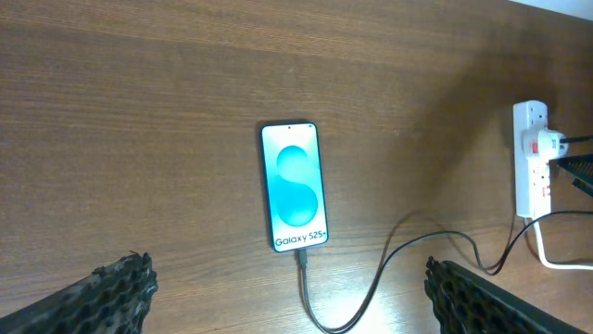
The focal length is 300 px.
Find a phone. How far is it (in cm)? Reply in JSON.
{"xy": [291, 156], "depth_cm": 38.1}
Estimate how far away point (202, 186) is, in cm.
35.1
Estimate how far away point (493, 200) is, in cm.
52.2
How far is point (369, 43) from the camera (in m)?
0.442
